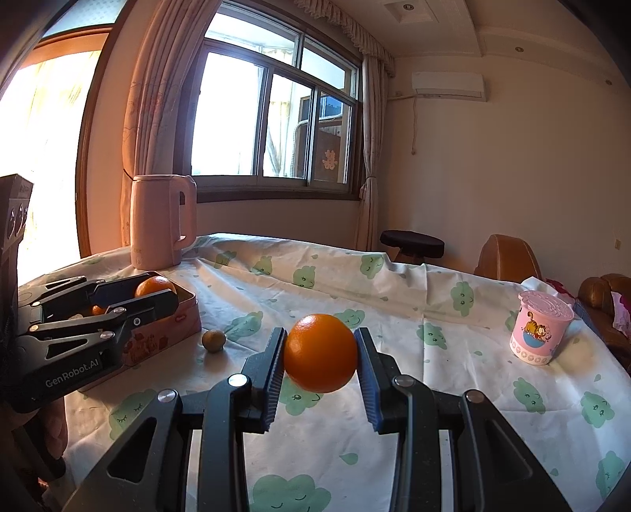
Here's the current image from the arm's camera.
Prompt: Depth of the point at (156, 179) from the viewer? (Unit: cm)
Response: 41 centimeters

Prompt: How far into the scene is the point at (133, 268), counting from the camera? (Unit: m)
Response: 0.45 meters

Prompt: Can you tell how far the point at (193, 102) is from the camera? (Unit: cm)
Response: 96 centimeters

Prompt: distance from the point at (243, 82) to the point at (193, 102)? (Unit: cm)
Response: 45 centimeters

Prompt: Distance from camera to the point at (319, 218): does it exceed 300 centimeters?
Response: no

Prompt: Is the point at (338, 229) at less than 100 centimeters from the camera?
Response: no

